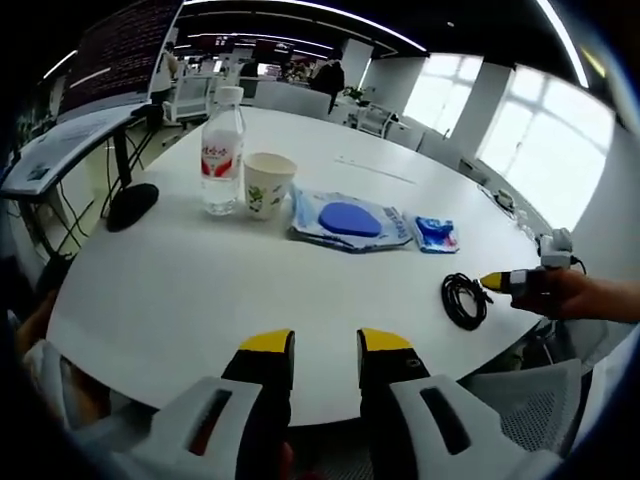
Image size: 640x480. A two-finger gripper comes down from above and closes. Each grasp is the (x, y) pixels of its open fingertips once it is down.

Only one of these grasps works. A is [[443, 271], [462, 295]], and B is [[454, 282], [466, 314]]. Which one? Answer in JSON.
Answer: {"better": "A", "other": "too_narrow"}

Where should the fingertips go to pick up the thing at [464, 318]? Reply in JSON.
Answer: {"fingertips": [[455, 270], [468, 299]]}

